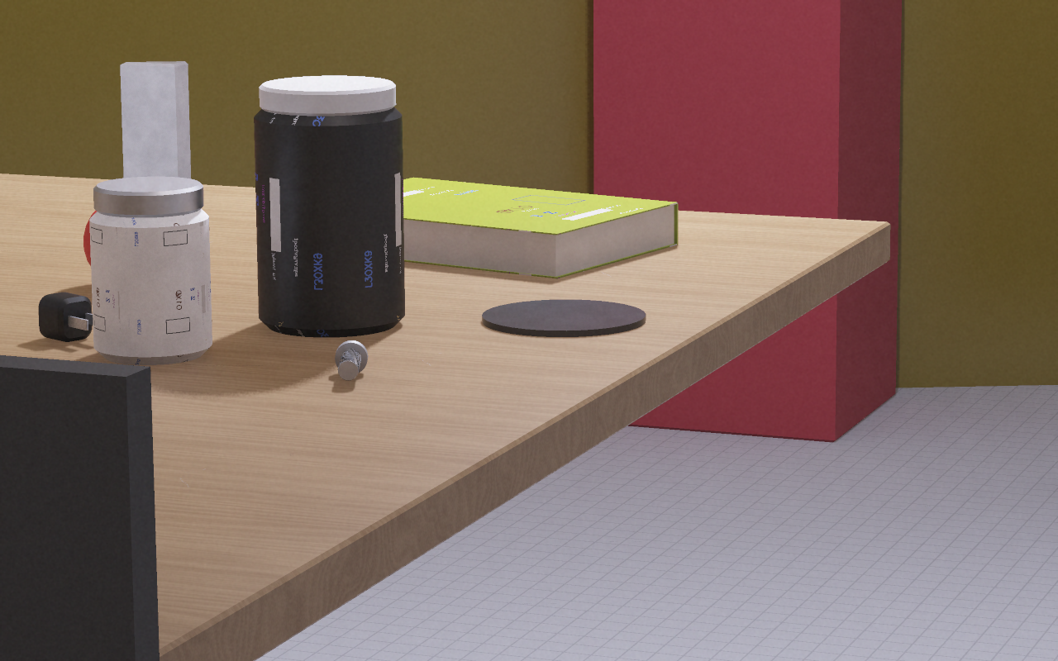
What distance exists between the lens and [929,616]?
3706 mm

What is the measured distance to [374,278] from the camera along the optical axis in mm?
1936

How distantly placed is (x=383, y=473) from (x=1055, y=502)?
2.727 m

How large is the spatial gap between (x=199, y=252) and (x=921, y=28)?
307.1 cm

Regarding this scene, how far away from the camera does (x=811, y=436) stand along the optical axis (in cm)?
456.8

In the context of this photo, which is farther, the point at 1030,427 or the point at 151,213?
the point at 1030,427

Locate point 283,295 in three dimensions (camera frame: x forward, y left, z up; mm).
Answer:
(1937, 147, 21)

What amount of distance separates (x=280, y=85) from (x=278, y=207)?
0.075 metres

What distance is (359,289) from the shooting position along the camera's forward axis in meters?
1.932

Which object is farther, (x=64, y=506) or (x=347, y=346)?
(x=347, y=346)

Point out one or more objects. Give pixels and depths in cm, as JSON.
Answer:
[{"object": "jar", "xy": [329, 206], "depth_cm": 191.8}]

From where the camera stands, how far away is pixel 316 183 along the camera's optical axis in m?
1.915

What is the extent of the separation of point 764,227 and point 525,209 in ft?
0.657

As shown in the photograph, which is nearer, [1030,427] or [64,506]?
[64,506]

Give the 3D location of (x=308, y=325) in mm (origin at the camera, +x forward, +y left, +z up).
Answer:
(1933, 132, 3)

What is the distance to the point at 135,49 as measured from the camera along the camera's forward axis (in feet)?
15.563

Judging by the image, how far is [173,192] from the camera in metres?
1.847

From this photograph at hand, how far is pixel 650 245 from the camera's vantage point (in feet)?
7.302
